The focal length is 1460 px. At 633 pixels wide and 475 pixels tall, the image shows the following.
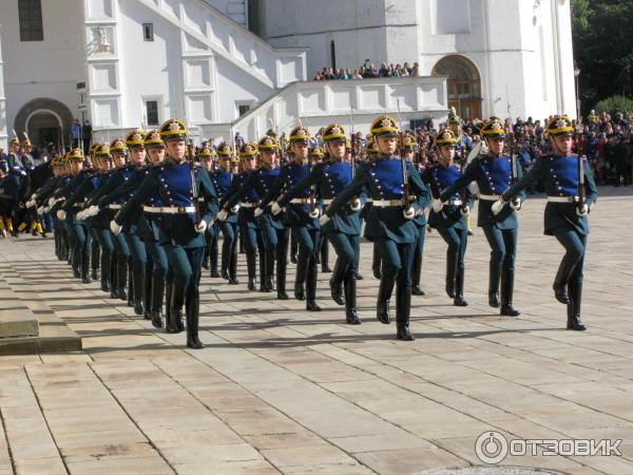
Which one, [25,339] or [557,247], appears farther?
[557,247]

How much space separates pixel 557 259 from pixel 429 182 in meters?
4.71

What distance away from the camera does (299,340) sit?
48.0ft

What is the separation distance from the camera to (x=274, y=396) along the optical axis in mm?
11305

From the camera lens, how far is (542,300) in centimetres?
1731

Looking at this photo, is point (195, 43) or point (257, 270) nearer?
point (257, 270)

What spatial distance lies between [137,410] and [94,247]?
492 inches

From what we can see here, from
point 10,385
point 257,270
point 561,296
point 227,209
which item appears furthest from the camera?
point 257,270

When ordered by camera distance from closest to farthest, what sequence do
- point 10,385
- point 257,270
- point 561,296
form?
point 10,385
point 561,296
point 257,270

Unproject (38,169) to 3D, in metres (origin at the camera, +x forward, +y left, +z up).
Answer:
(38.34, 7.32, 1.79)

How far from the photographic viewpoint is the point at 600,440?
9203 mm

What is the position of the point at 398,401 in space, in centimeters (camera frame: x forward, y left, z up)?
(1085, -61, -122)

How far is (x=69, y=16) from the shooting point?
193 ft

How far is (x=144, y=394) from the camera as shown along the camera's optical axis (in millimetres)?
11547

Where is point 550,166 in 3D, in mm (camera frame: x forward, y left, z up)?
(14984, -2403, 732)

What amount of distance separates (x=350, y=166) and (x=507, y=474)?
33.6ft

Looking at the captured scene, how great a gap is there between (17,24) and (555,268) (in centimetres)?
4084

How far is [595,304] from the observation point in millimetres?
16516

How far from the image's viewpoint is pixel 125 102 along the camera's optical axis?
177ft

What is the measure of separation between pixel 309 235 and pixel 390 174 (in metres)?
3.80

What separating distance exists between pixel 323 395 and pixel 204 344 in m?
3.44

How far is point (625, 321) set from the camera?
14914 millimetres
